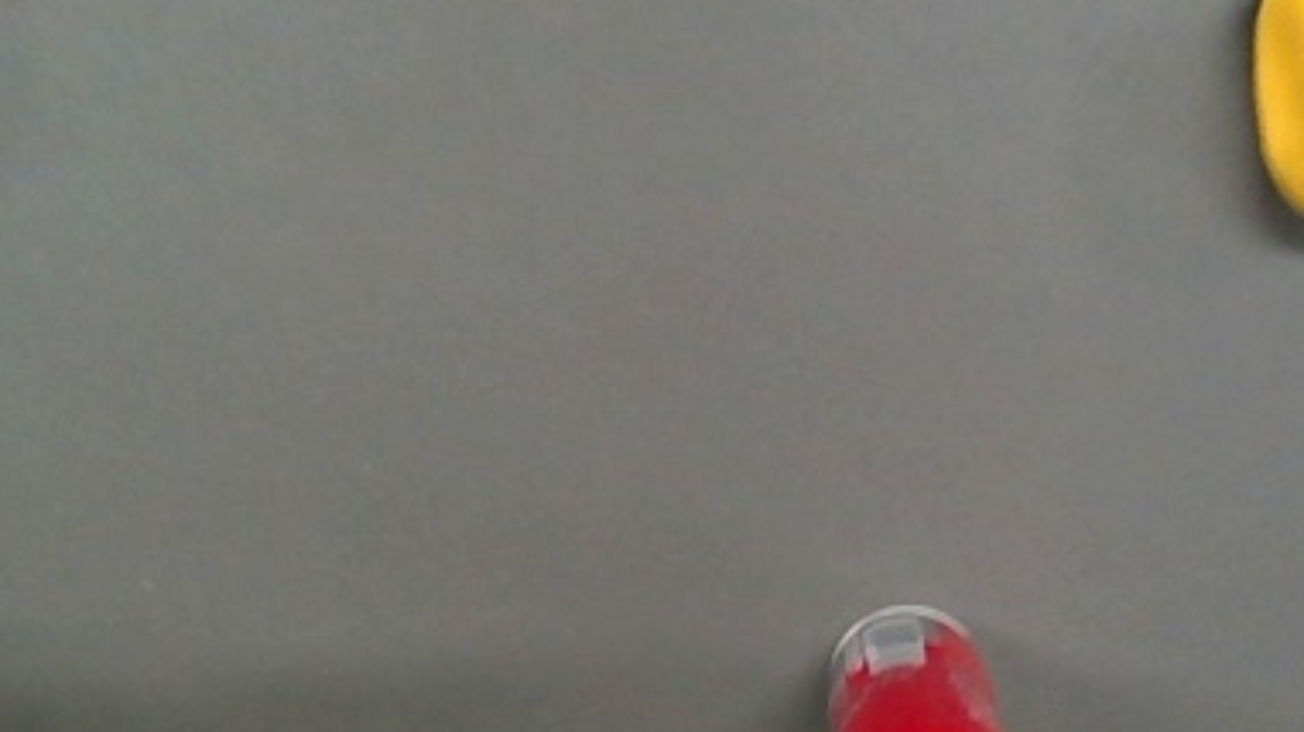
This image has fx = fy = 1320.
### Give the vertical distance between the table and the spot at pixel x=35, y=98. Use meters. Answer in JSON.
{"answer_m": 0.000}

